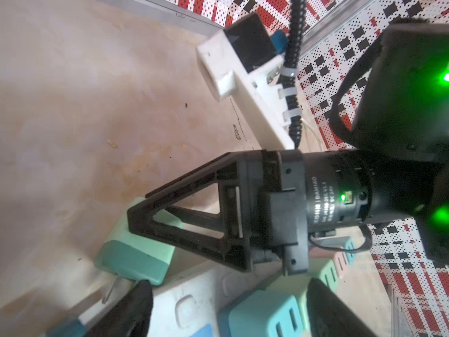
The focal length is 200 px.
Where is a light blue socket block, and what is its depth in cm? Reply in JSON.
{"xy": [264, 320], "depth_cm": 12.3}
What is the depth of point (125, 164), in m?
0.164
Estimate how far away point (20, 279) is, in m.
0.108
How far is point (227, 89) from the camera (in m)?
0.133
